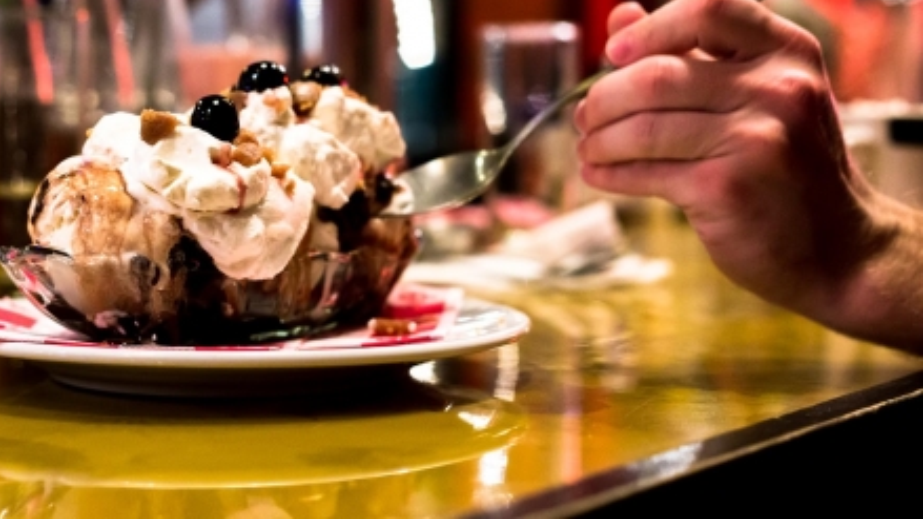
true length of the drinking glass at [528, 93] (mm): 105
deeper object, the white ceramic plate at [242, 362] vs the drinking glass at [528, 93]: drinking glass
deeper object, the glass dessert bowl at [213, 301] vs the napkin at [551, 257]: napkin
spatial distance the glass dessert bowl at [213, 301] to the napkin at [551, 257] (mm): 391
